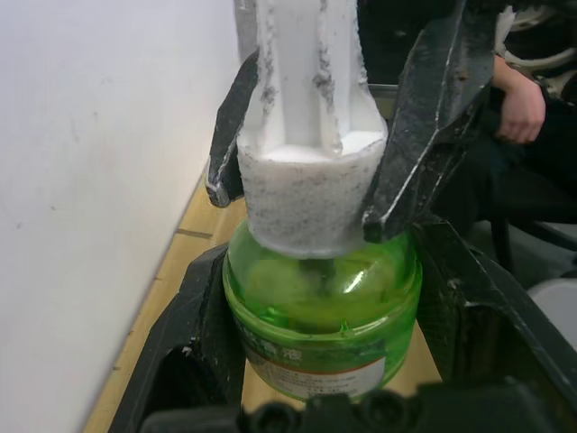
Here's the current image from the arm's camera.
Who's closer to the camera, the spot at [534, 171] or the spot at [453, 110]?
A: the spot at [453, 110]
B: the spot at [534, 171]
A
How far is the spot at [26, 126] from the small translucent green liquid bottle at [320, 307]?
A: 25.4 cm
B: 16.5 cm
A
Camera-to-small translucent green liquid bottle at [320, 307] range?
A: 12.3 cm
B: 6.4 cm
B
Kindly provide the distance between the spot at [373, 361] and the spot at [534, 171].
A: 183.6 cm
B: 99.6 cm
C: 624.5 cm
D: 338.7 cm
B
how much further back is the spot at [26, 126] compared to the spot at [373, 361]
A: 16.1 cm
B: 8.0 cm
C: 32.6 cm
A
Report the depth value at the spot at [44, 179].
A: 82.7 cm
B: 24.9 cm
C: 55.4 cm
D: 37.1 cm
B
